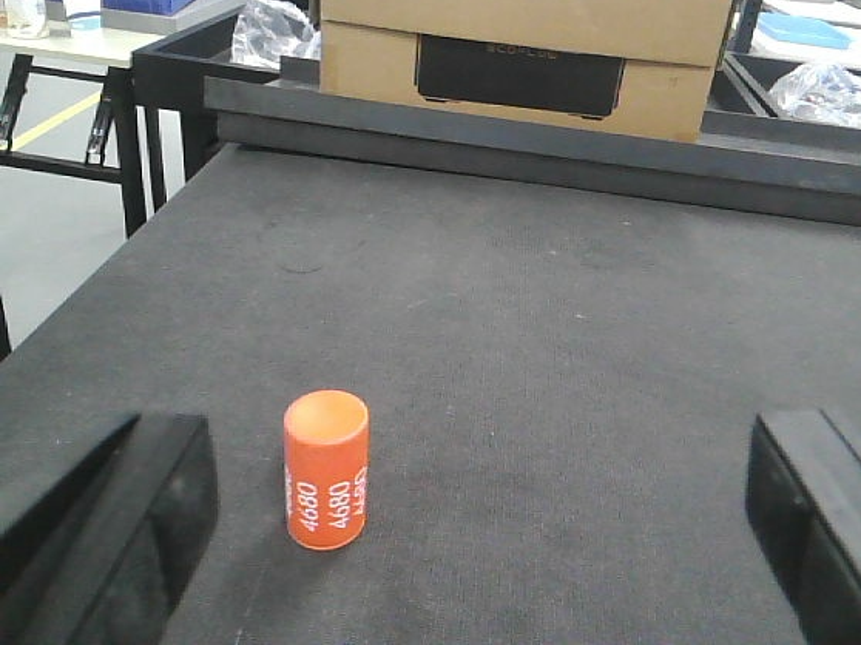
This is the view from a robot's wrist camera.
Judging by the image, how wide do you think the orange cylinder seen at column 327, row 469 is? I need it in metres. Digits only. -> 0.044
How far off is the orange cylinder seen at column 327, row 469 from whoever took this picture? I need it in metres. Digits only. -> 0.400
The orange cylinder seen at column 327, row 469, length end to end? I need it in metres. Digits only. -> 0.088
